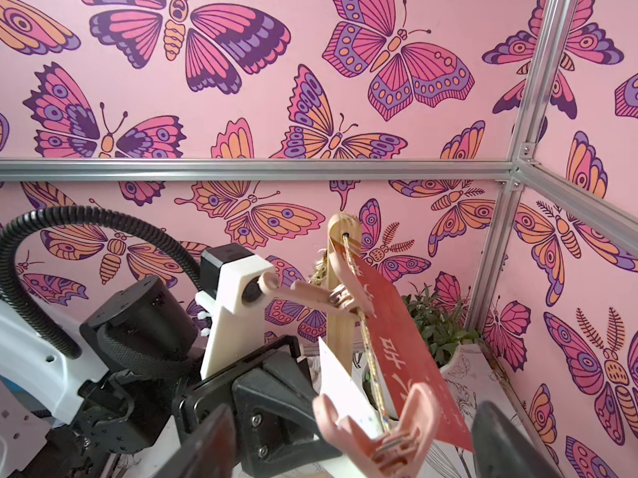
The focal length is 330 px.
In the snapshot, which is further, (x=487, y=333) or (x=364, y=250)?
(x=487, y=333)

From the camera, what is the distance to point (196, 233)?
0.676 m

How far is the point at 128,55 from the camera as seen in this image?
1.767ft

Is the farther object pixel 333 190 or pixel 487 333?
pixel 487 333

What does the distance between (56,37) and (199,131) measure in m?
0.219

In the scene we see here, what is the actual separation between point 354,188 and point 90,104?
451mm

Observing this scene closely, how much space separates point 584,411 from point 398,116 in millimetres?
542

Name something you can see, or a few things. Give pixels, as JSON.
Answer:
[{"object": "red postcard", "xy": [404, 354]}]

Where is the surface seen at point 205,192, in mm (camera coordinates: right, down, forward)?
(-204, -81, 637)

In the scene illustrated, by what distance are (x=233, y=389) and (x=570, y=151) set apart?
0.582 m

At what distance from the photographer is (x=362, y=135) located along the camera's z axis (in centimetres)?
59.6

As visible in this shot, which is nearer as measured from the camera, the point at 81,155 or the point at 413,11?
the point at 413,11

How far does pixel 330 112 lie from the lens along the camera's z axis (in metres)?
0.578

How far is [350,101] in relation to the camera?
57.0cm

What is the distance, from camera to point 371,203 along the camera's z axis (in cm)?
65.8

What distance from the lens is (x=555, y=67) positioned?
517 mm

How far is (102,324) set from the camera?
272 mm

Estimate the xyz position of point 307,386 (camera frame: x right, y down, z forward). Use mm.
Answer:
(-6, 86, 212)
